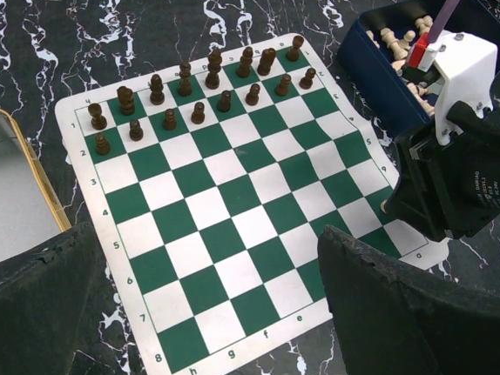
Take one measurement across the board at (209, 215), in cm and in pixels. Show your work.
Real size ≈ 33.1 cm
Opposite edges: (105, 253), (383, 152)
Apparent size = √((383 − 105)² + (253 − 152)²) = 296 px
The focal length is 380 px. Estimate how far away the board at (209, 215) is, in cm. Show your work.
Distance from the camera = focal length × real size ÷ apparent size = 380 × 33.1 ÷ 296 = 42.5 cm
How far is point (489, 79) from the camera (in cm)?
26.5
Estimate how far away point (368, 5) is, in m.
0.543
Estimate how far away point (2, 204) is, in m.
0.376
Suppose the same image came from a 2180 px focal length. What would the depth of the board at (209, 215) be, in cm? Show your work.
Distance from the camera = focal length × real size ÷ apparent size = 2180 × 33.1 ÷ 296 = 243.8 cm
